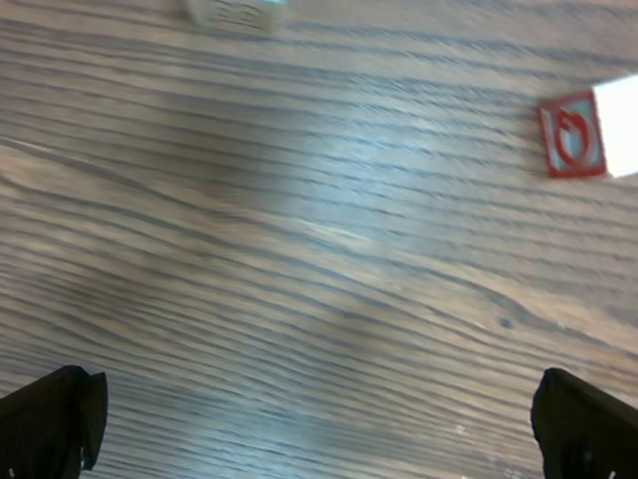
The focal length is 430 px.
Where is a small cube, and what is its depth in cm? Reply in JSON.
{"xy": [616, 128], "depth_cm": 13.8}
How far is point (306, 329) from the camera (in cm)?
16.4
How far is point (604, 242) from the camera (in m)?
0.173
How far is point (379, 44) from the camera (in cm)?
15.8
